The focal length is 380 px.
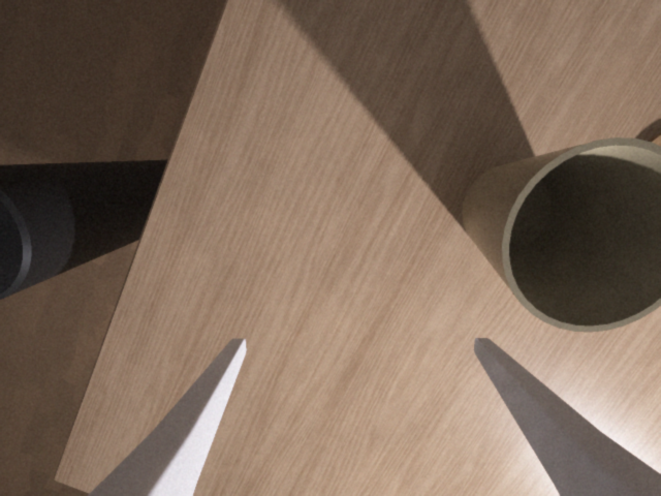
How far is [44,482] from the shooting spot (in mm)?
1082

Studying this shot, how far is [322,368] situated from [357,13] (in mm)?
235

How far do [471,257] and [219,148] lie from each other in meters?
0.182

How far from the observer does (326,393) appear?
28.3 centimetres

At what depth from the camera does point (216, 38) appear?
0.742 feet

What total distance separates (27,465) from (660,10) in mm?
1549

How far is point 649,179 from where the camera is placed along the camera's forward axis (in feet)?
0.549

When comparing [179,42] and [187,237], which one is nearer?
[187,237]

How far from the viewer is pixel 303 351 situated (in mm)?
275

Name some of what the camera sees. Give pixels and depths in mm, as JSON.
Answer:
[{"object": "cup", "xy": [574, 231], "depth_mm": 222}]

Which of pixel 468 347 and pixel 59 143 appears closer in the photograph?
pixel 468 347

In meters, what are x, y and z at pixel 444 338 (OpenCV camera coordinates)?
(0.082, 0.065, 0.271)

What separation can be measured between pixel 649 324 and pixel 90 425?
1.383 feet

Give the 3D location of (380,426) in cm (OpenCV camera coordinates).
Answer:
(3.9, 13.7, 29.0)

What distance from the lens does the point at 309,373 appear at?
280 mm

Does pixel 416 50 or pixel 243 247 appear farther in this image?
pixel 243 247

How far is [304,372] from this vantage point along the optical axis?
27.9 cm

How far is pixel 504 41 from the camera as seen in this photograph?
0.734ft
